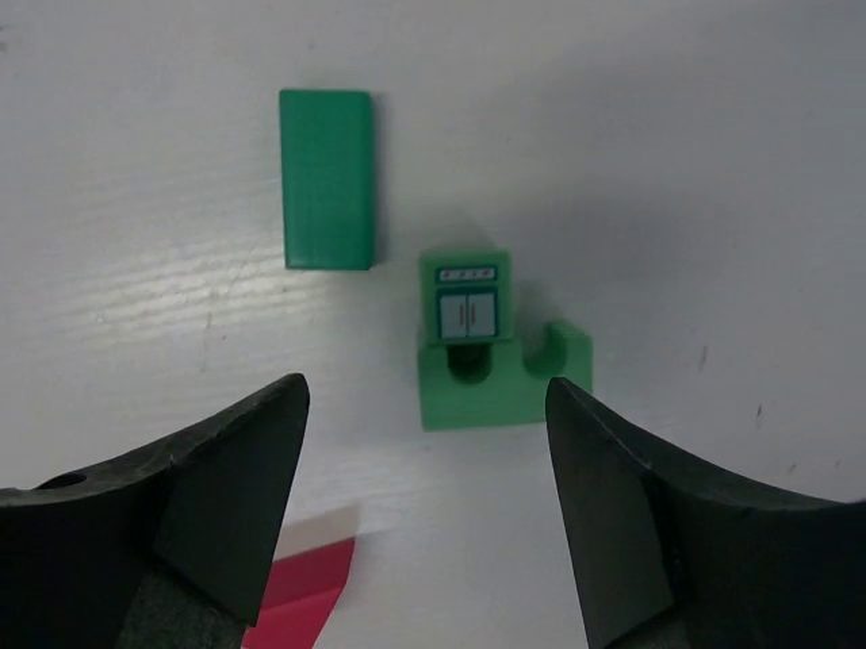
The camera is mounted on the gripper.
Input: wondering how long the green block at (x=326, y=125) is
Output: Roughly 2.3 inches
Input: Estimate the green block at (x=326, y=125)'s real width, not how big it looks in the image.
Output: Roughly 1.2 inches
